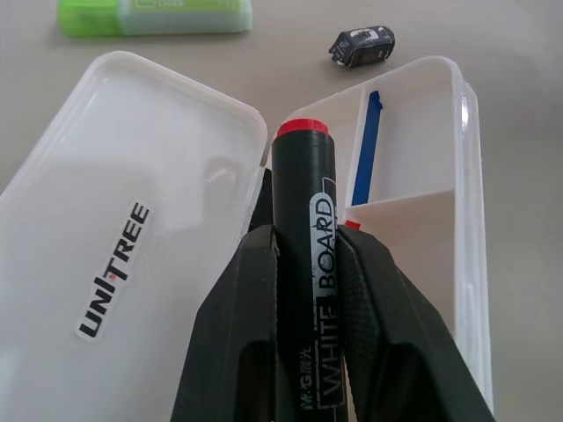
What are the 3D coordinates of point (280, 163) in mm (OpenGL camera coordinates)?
(0, 14, -99)

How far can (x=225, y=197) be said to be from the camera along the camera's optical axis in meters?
0.161

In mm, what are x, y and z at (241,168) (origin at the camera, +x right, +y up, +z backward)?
(-20, 21, -170)

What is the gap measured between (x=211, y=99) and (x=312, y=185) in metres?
0.107

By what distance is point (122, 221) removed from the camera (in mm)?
138

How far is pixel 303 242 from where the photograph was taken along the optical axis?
0.088m

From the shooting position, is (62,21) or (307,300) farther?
(62,21)

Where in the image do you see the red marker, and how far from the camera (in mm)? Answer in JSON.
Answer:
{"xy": [301, 202], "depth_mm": 91}

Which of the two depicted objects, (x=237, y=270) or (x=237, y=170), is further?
(x=237, y=170)

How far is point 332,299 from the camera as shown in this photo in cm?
8.4

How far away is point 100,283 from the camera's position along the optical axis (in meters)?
0.127

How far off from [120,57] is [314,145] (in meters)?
0.129

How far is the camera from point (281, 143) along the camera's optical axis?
3.94 inches

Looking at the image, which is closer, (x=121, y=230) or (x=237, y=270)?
(x=237, y=270)

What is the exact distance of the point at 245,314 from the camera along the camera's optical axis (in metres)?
0.061

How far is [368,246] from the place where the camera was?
7.9cm

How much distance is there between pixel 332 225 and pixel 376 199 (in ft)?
0.189

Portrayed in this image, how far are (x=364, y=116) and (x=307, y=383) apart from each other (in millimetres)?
120
